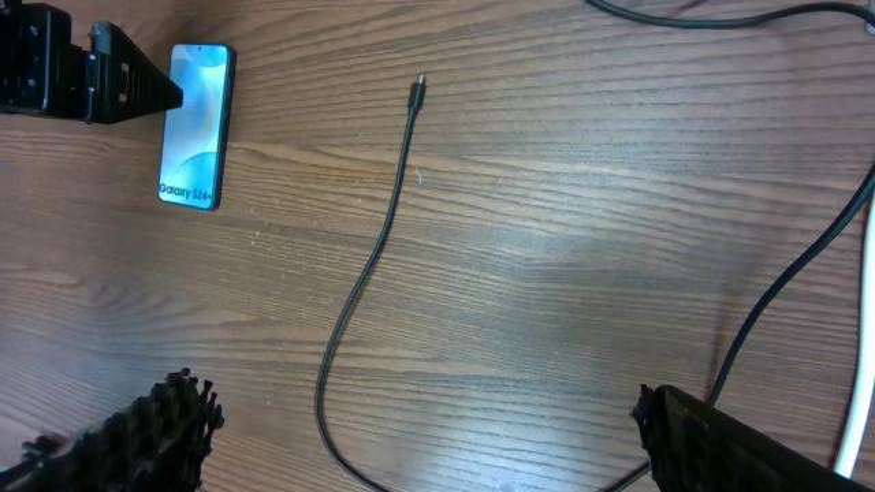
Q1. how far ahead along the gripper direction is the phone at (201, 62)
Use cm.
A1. I'd say 38.2 centimeters.

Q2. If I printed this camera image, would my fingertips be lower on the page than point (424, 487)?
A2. No.

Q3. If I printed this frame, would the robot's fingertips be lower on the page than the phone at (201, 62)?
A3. Yes.

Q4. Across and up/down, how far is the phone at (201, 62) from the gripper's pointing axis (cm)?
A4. Move 22.4 centimeters to the left and 5.4 centimeters up.

